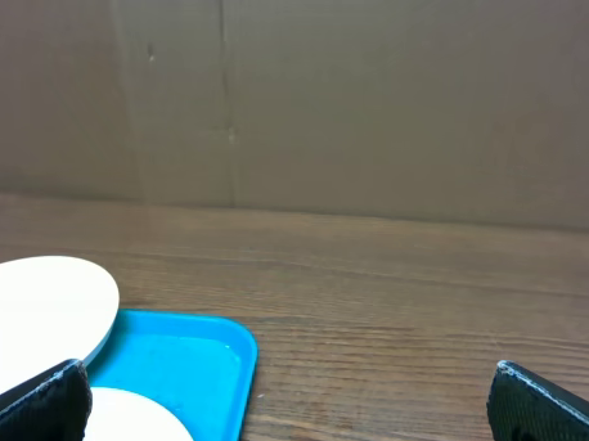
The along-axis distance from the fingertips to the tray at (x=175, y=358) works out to 20.2 cm.
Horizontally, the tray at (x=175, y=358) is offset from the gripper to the left.
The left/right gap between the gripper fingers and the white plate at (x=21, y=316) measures 24.6 cm left.
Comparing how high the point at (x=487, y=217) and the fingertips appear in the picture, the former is higher.
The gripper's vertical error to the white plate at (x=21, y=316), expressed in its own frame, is 15.9 cm down.
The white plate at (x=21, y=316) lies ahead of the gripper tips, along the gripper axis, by 23.9 cm.
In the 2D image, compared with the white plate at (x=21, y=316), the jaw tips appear lower.
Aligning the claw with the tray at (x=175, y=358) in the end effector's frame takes 9.5 cm left and 17.3 cm down.
